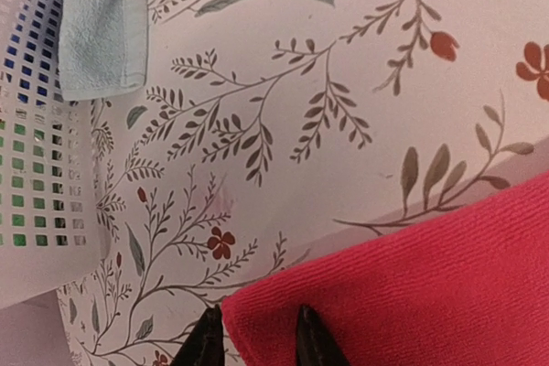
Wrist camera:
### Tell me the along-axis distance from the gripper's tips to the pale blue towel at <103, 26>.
5.1 inches

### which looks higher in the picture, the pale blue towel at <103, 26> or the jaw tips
the pale blue towel at <103, 26>

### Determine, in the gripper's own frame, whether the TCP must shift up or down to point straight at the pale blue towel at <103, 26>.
up

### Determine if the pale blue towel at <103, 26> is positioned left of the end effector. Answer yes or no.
yes

